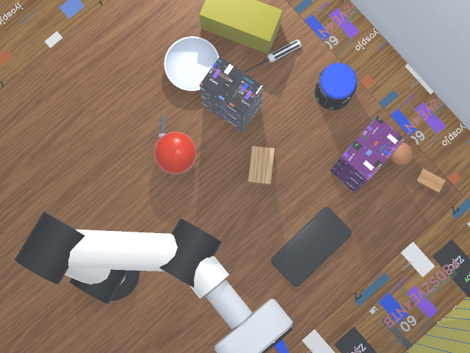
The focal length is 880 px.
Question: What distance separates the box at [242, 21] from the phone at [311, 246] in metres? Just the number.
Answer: 0.44

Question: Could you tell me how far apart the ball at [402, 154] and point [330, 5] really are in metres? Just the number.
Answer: 0.93

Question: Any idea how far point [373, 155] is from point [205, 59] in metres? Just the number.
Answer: 0.41

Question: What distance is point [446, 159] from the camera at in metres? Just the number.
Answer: 2.41

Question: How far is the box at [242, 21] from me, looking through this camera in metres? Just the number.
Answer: 1.64

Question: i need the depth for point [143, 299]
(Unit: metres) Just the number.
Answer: 1.66

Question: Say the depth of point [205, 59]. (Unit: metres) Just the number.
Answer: 1.72

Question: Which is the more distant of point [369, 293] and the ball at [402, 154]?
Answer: point [369, 293]

